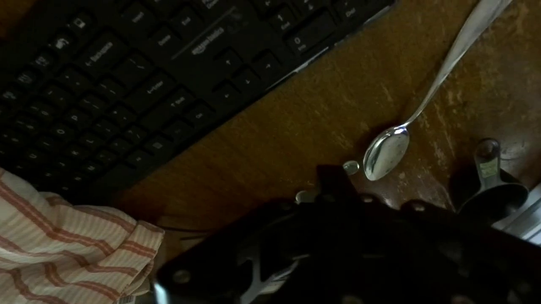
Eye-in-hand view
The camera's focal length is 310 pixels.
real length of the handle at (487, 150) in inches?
2.1 inches
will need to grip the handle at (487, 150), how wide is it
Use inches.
0.9 inches
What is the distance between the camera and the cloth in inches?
11.3 inches
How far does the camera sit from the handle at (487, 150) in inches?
12.4 inches
